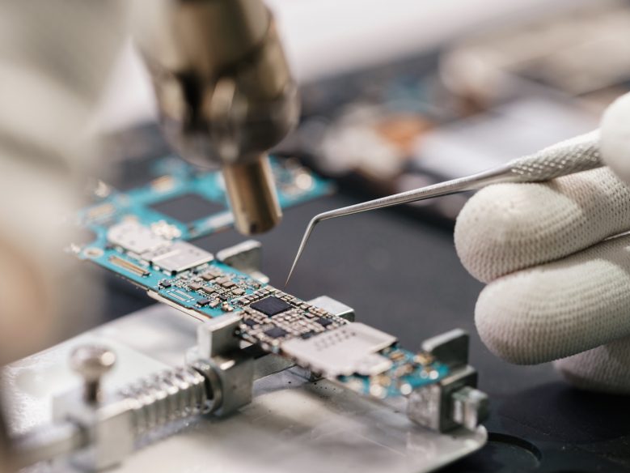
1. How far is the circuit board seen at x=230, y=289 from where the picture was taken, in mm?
410 millimetres.
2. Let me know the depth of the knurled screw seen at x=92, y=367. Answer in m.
0.354 metres.
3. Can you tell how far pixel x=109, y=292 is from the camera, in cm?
45.2 centimetres.
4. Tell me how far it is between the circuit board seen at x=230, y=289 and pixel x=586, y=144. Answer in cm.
8.7 centimetres.
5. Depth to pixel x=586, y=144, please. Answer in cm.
38.3 centimetres.
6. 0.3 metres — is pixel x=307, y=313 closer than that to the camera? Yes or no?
No.
